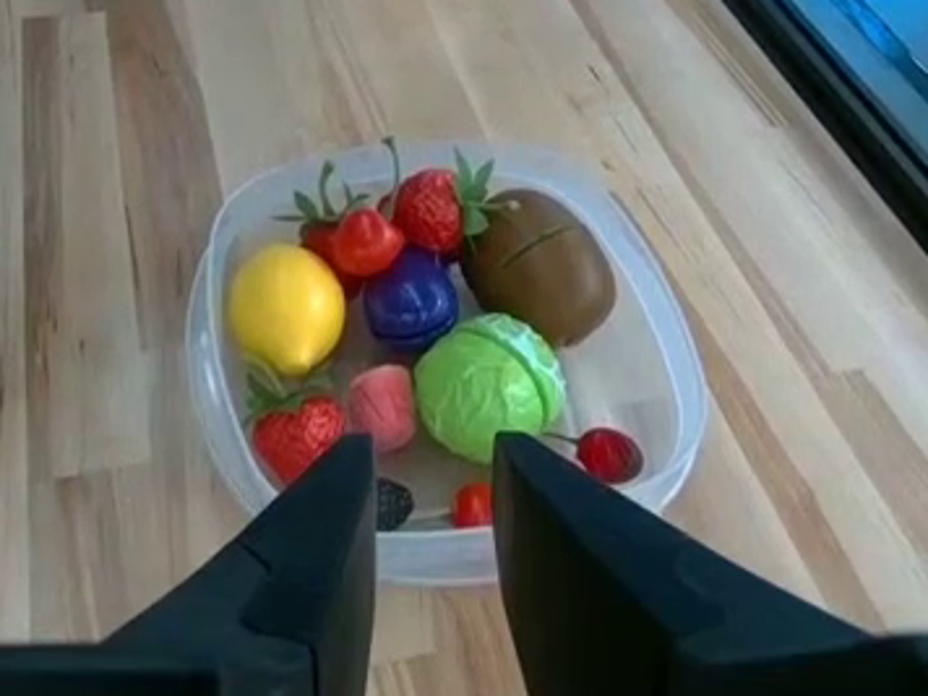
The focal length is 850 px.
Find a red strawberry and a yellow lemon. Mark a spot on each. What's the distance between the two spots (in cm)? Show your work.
Red strawberry: pixel (301, 420), depth ≈ 28.5 cm
Yellow lemon: pixel (282, 293), depth ≈ 30.2 cm
Difference in the image plane ≈ 4.4 cm
Depth difference = 30.2 − 28.5 = 1.7 cm
Straight-line distance = √(difference in the image plane² + depth difference²) = √(4.4² + 1.7²) = 4.7 cm
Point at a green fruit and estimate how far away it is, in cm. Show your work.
Location: (491, 374)
Edges: (422, 423), (551, 349)
Span in pixels = √((551 − 422)² + (423 − 349)²) = 149 px
Physical span ≈ 5.2 cm
Depth = focal length × physical span ÷ span in pixels = 850 × 5.2 ÷ 149 = 29.7 cm
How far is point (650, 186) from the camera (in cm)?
41.6
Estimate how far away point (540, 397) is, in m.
0.290
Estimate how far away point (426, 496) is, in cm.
30.6
